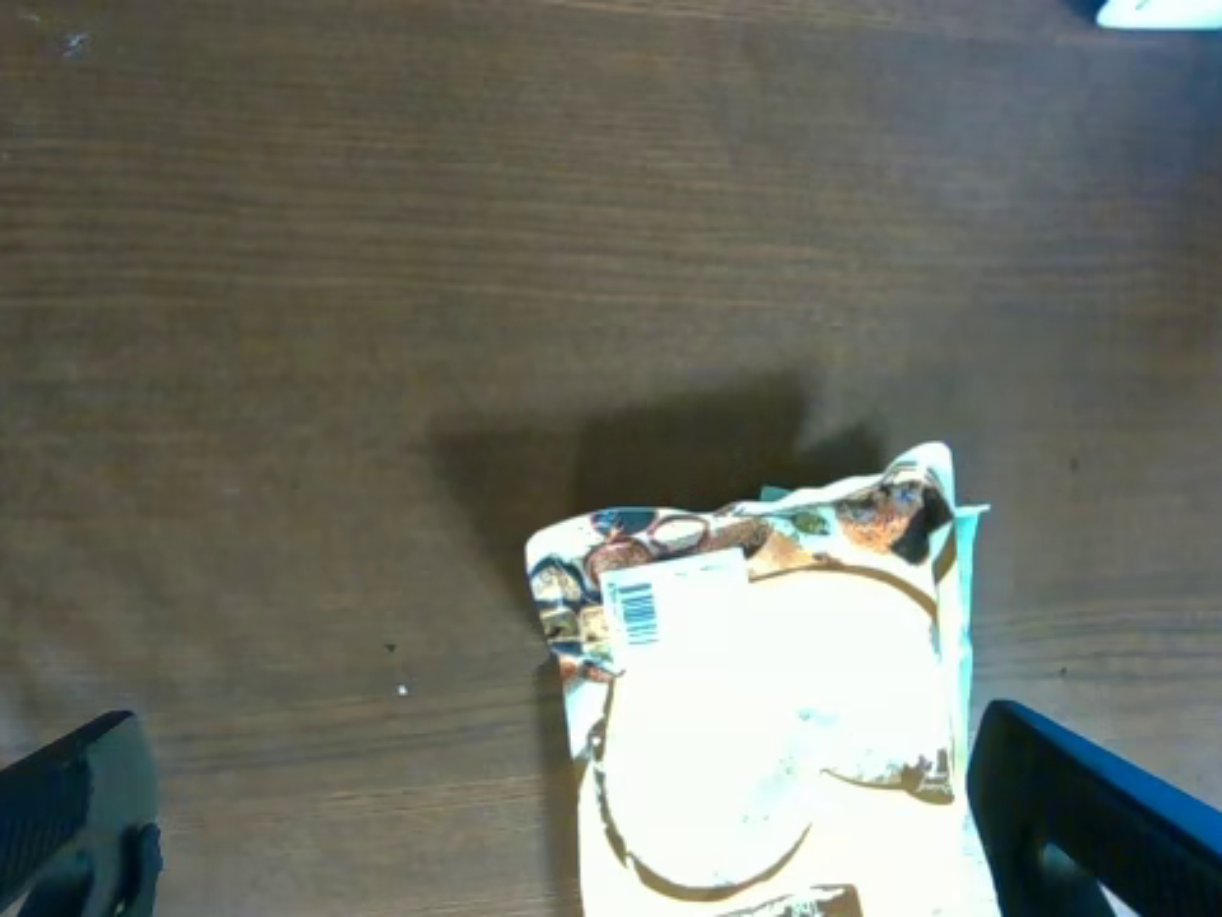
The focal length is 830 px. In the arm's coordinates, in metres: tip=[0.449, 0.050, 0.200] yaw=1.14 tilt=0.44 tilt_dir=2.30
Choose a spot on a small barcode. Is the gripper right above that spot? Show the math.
Small barcode: at (635, 597)
Where the gripper would land: (456, 524)
Offset right in the image ~ 0.057 m
Offset up in the image ~ -0.021 m
Image right, in the arm's axes = (cos(yaw), sin(yaw)) = (cos(1.14), sin(1.14)) = (0.418, 0.909)
Image up, in the arm's axes = (-sin(yaw), cos(yaw)) = (-0.909, 0.418)
Move = offset right * image right + offset up * image up = 0.057 * (0.418, 0.909) + (-0.021) * (-0.909, 0.418) = (0.043, 0.043) m
Target = tip + move = (0.449, 0.050) + (0.043, 0.043) = (0.492, 0.093) m
Length of the move = sqrt(0.043**2 + 0.043**2) = 0.061 m
Lined up (within 0.02 m)? 0.061 >= 0.02, so no
